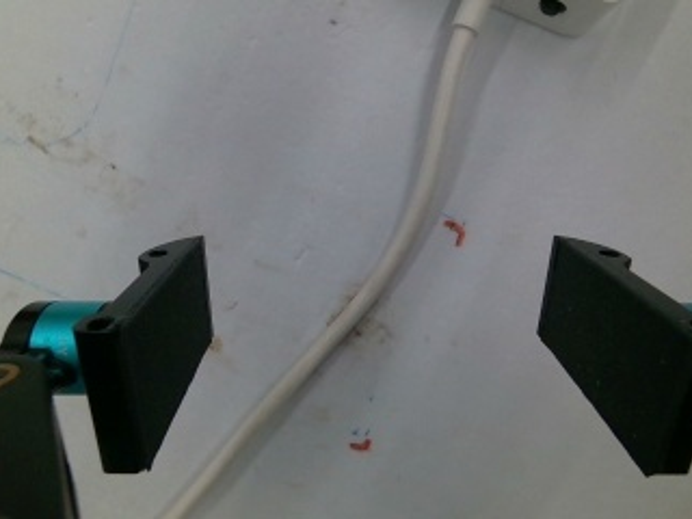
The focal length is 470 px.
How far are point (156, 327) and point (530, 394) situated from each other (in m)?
0.160

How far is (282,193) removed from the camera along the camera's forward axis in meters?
0.186

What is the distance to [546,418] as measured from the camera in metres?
0.192

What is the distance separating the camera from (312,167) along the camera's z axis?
0.185m

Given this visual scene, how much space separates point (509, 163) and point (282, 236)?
9.3 centimetres

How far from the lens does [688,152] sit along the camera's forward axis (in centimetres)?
17.9

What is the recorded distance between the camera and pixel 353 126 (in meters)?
0.182

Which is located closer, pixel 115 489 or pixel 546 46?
pixel 546 46

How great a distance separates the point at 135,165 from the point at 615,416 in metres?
0.181

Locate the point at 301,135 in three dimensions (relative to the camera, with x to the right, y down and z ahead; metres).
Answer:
(-0.017, -0.049, 0.184)

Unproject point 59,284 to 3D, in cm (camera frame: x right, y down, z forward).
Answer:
(-12.1, 1.1, 19.4)

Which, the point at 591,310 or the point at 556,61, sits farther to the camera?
the point at 556,61

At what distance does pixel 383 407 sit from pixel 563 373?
0.073 meters

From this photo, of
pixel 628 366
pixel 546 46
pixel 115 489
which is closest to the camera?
pixel 628 366

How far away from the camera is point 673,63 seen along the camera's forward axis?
0.575 feet

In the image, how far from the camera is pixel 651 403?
0.251 ft

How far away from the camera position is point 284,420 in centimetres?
19.7
